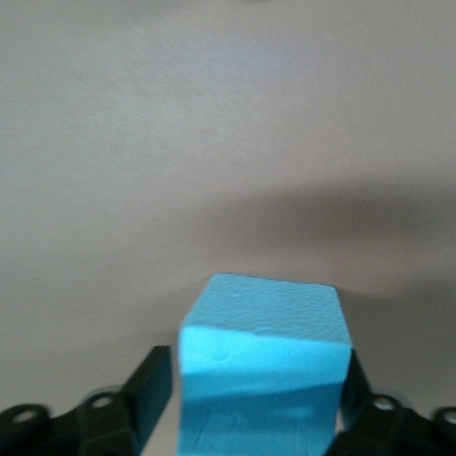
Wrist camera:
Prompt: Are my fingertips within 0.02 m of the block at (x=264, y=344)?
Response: No.

